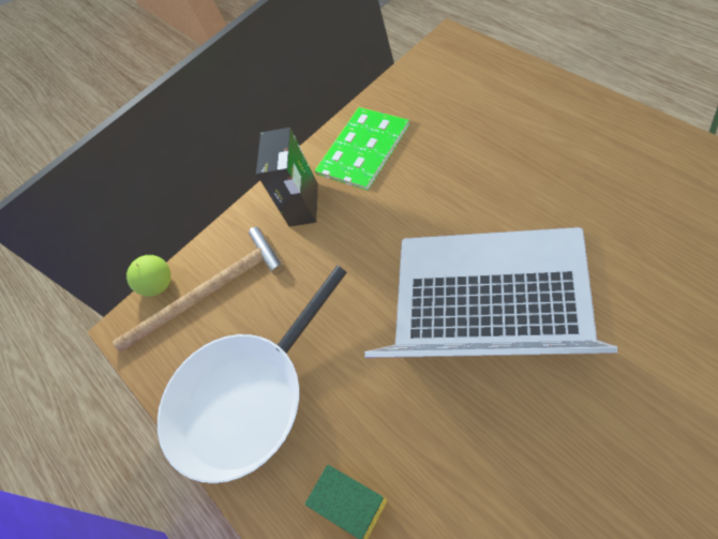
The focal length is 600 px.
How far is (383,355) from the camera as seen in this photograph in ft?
2.58

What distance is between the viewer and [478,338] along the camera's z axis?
3.106 ft

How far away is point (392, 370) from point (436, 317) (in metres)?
0.11

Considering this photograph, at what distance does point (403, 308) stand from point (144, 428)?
4.363 feet

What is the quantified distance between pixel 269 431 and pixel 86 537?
72.8cm

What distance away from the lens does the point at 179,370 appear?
1020 millimetres

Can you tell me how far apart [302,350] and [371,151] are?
432 millimetres

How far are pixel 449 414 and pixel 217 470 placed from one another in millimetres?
373

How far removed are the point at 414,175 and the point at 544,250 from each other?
0.30 metres

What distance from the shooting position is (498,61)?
1.26 m

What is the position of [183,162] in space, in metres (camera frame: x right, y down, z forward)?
(-0.412, -0.253, 1.424)

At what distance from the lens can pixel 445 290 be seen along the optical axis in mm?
1004

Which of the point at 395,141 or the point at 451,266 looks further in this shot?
the point at 395,141

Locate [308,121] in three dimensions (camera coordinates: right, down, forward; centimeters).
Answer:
(-13.7, -40.1, 162.3)

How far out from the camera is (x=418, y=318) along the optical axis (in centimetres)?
98.9

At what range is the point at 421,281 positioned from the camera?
3.358 feet

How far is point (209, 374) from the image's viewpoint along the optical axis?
1047 millimetres

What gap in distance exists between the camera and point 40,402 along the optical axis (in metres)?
2.15

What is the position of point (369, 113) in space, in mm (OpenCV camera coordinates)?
(22, -331, 1259)
